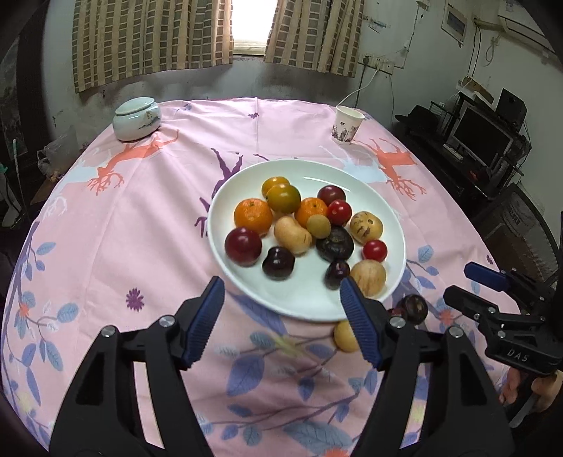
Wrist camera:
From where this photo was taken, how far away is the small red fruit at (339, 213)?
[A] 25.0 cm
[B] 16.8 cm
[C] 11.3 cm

A

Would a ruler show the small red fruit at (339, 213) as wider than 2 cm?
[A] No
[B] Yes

B

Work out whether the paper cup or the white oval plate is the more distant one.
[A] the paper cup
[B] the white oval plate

A

